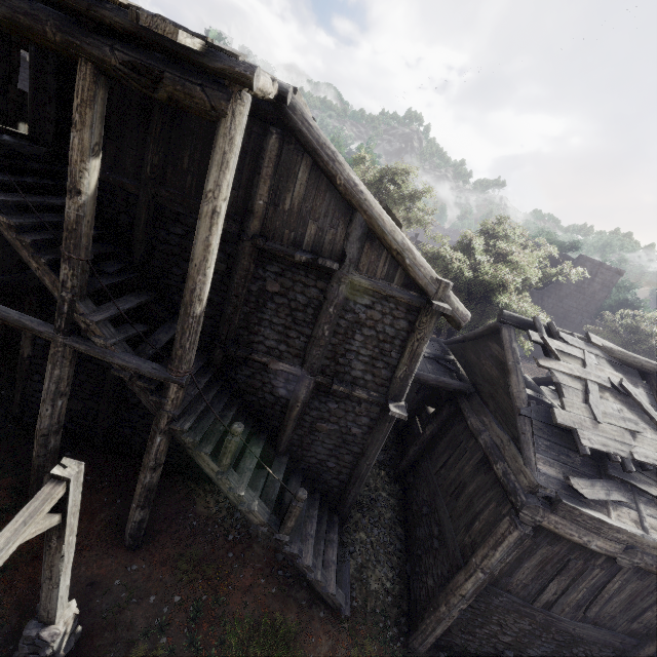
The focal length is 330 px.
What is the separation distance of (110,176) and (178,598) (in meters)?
9.98

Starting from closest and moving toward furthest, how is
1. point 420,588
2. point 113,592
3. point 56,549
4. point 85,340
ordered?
point 56,549 → point 85,340 → point 113,592 → point 420,588

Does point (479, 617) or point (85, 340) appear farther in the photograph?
point (479, 617)

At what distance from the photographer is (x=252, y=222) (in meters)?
7.66

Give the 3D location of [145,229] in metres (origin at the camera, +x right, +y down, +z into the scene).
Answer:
(-4.36, -2.36, 7.82)

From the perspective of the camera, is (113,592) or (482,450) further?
(482,450)

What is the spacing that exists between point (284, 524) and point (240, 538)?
8.10ft

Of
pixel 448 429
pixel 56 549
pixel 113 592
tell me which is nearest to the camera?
pixel 56 549

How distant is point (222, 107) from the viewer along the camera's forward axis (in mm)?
5070

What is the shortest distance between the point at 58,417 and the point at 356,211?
26.2 ft

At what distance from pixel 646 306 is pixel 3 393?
51523 millimetres

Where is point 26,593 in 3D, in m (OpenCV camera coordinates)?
(-6.26, 5.50, 6.80)

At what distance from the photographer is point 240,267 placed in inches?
315

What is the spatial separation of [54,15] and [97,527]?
34.1 ft

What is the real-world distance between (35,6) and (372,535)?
14050mm

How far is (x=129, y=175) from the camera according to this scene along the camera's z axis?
7566 mm

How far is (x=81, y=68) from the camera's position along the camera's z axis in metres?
5.01

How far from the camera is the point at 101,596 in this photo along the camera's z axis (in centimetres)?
724

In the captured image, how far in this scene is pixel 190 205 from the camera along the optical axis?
302 inches

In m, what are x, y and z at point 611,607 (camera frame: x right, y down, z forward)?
(6.89, 6.79, 8.01)

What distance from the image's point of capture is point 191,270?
234 inches

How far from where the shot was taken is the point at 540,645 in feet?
27.8
